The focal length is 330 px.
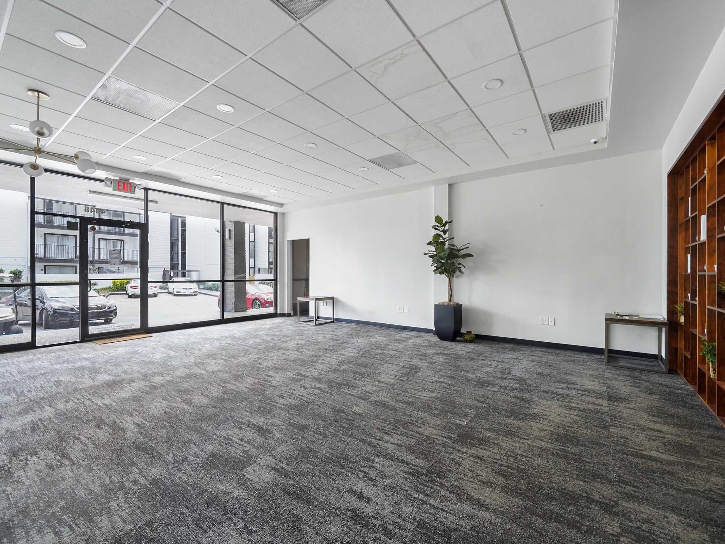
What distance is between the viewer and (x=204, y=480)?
2.01 meters

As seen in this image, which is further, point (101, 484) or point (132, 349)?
point (132, 349)

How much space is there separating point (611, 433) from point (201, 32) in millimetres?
4350

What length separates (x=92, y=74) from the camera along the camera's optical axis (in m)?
3.10

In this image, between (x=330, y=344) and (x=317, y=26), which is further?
(x=330, y=344)

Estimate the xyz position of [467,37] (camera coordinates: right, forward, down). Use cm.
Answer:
(82, 254, -181)

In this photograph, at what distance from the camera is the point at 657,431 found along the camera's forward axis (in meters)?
2.47

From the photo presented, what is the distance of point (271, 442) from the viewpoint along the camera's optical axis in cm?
243

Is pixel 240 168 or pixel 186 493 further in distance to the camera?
pixel 240 168

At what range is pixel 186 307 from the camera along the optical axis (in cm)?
735

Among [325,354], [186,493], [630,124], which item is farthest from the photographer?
[325,354]

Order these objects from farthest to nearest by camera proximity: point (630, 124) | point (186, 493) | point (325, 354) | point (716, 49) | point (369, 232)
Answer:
point (369, 232), point (325, 354), point (630, 124), point (716, 49), point (186, 493)

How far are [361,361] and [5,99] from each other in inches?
191

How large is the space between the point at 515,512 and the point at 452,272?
4406 mm

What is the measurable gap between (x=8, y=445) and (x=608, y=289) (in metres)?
6.58

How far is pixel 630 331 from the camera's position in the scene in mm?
4522

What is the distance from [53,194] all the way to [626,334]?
9.15 m

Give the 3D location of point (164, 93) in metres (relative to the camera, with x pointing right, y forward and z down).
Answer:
(-1.98, 3.41, -1.79)

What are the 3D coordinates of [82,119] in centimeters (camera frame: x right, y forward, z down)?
(-327, 401, -178)

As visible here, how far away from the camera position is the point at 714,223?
281 centimetres

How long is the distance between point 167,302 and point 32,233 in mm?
2326

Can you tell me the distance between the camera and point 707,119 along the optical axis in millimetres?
2489

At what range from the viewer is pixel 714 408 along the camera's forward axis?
2.74 metres
